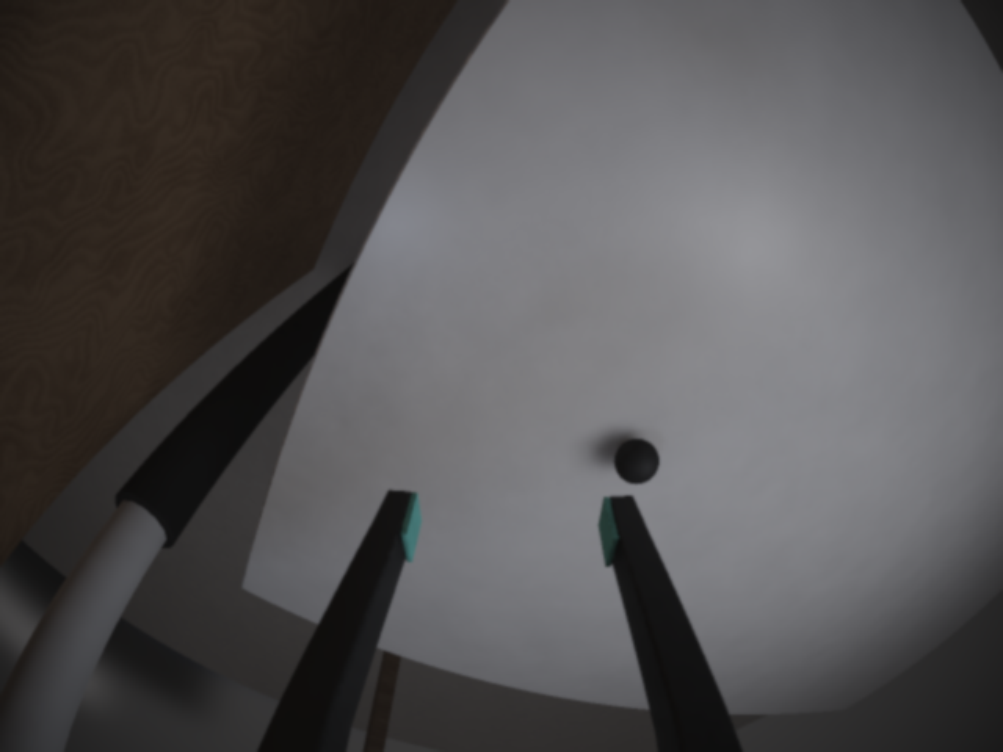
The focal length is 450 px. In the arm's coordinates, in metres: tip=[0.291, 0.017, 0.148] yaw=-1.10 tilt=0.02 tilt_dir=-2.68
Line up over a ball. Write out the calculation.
Ball: pixel (637, 461)
Where the gripper would land: (514, 333)
Offset right in the image ~ 0.085 m
Offset up in the image ~ -0.077 m
Image right, in the arm's axes = (cos(yaw), sin(yaw)) = (cos(-1.10), sin(-1.10)) = (0.454, -0.891)
Image up, in the arm's axes = (-sin(yaw), cos(yaw)) = (0.891, 0.454)
Move = offset right * image right + offset up * image up = 0.085 * (0.454, -0.891) + (-0.077) * (0.891, 0.454) = (-0.030, -0.111) m
New position = tip + move = (0.291, 0.017) + (-0.030, -0.111) = (0.261, -0.094) m
Distance to move = sqrt((-0.030)**2 + (-0.111)**2) = 0.115 m
Lined up already (within 0.02 m)? 0.115 >= 0.02, so no
